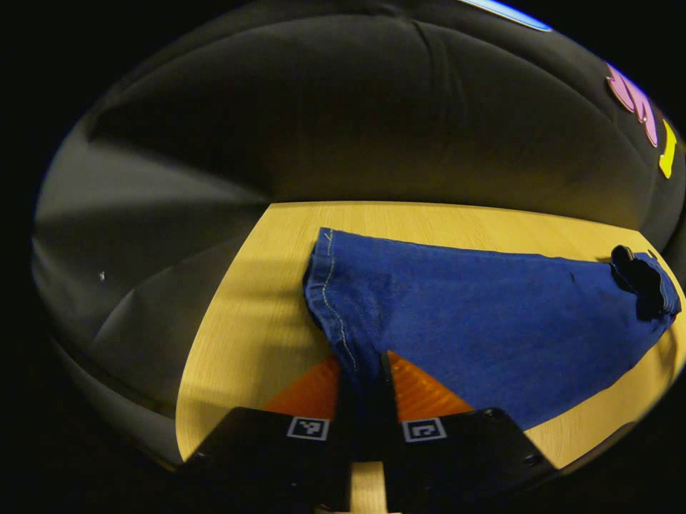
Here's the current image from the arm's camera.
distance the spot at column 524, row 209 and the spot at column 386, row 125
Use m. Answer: 0.278 m
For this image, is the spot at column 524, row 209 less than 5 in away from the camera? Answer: no
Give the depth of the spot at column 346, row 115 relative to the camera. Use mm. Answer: 186 mm
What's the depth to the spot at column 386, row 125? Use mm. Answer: 195 mm
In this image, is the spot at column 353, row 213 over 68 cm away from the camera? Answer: no
